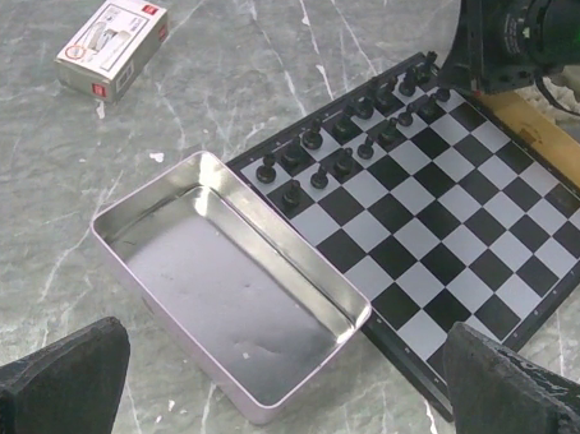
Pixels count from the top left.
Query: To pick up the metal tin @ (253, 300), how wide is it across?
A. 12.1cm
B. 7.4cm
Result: A. 12.1cm
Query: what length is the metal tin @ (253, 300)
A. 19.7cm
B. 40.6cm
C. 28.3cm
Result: A. 19.7cm
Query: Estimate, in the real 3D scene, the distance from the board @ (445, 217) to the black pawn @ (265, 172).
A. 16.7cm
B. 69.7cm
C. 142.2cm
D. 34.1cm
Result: A. 16.7cm
